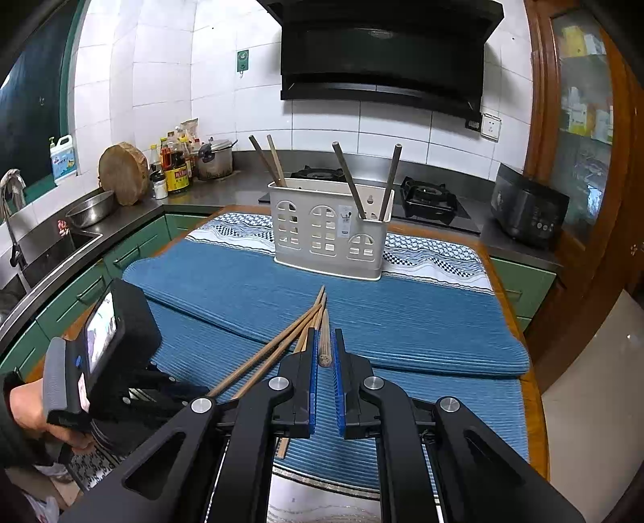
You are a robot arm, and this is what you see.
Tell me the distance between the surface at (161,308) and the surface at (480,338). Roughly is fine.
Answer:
0.49 m.
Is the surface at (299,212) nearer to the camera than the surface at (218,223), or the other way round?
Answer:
The surface at (299,212).
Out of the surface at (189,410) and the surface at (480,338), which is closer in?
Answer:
The surface at (189,410).
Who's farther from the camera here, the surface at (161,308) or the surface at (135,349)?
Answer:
The surface at (161,308).
